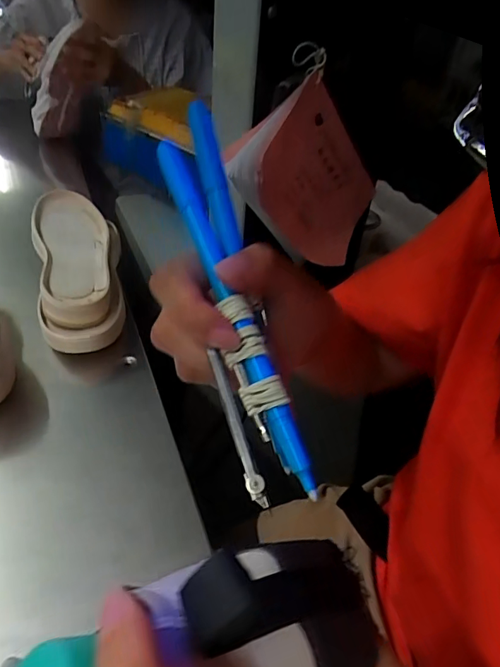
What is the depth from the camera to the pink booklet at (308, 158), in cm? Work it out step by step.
Edges: (238, 139), (343, 265)
Real span across the line of sight ~ 17.8 cm
Span in pixels = sqrt((343 - 238)**2 + (265 - 139)**2) = 164 px
Focal length ~ 480 px
Depth = focal length * real span / span in pixels = 480 * 17.8 / 164 = 52.1 cm
